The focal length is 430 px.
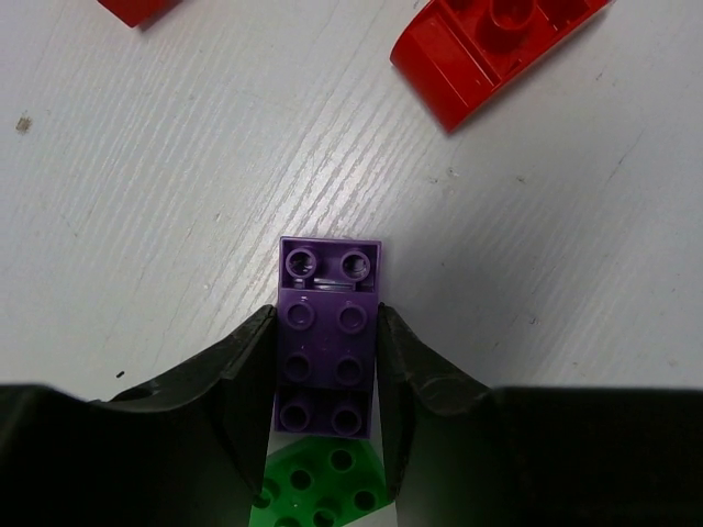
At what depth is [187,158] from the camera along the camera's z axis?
0.154 metres

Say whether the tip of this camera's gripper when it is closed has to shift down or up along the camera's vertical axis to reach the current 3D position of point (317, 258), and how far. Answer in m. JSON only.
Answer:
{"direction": "up", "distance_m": 0.020}

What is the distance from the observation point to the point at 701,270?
0.140m

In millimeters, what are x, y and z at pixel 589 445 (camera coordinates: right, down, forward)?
(18, 13, 31)

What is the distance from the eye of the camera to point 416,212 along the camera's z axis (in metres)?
0.148

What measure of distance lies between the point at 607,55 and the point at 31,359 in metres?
0.233

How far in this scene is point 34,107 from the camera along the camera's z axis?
0.157 m

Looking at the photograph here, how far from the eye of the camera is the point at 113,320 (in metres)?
0.161

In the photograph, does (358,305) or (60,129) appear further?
(60,129)

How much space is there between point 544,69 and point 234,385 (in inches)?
5.34

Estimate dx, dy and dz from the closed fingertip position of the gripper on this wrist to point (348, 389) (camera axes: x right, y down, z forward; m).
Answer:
(0.007, 0.021, -0.016)

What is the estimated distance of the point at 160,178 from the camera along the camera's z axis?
155 millimetres

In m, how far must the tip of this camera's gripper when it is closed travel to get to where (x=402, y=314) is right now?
0.026

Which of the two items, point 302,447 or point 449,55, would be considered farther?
point 302,447

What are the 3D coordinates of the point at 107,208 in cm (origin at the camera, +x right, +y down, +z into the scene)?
(-8.7, -2.2, 15.8)

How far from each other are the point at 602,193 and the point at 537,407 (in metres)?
0.134

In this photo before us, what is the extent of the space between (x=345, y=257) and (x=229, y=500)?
7.1cm

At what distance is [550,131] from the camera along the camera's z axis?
0.141m

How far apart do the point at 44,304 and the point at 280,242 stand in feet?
0.327

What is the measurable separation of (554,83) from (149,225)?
14.8 centimetres

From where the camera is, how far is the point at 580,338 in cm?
14.6

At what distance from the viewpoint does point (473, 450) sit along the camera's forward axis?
46mm

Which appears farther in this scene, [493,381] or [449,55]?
[493,381]

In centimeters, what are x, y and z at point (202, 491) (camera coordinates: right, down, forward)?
(-2.3, 3.6, 6.9)

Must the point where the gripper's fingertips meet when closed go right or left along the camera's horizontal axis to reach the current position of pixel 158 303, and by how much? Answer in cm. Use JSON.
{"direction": "left", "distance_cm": 6.3}
